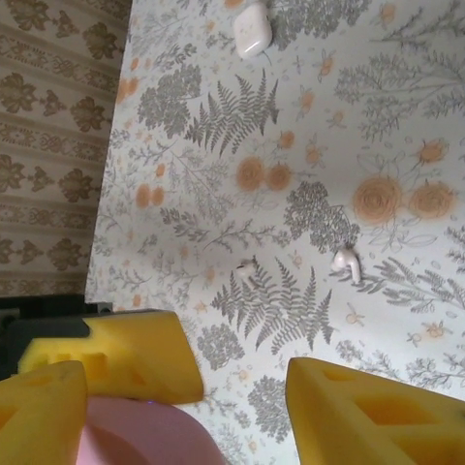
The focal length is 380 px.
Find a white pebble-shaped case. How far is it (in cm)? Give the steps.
Pixel: (254, 27)
Opposite edges: (233, 31), (270, 25)
Apparent span = sqrt((270 - 233)^2 + (31 - 25)^2) = 37 px
Real span ≈ 4.4 cm
Distance from the camera = focal length * real span / apparent span = 380 * 4.4 / 37 = 45.2 cm
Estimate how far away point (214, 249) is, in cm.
46.7
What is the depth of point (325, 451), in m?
0.071
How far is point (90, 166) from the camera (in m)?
0.768
